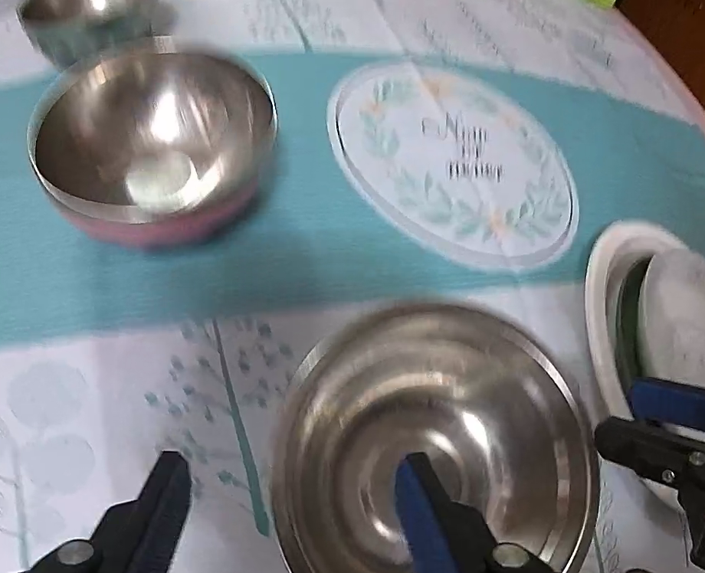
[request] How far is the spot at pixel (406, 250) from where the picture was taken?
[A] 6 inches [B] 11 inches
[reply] [B] 11 inches
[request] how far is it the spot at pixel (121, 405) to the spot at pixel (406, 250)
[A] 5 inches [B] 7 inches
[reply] [B] 7 inches
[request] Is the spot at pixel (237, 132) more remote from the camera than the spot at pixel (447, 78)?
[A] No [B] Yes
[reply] [A] No
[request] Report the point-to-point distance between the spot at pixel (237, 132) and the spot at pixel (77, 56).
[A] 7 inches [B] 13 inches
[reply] [A] 7 inches
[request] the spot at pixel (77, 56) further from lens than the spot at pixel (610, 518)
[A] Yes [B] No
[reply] [A] Yes
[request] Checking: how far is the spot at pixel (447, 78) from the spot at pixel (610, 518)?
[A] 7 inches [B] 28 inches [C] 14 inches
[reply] [C] 14 inches
